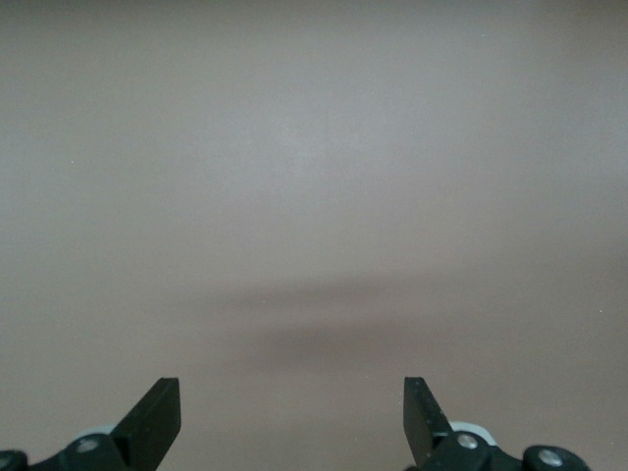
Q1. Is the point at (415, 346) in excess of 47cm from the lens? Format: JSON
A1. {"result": true}

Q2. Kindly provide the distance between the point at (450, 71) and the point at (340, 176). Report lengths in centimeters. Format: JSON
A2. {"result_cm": 22.4}

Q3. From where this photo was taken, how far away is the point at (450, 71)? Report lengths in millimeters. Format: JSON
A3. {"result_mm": 556}

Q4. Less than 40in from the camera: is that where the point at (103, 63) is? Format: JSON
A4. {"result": true}

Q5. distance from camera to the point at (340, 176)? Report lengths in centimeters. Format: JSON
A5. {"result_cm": 57.0}

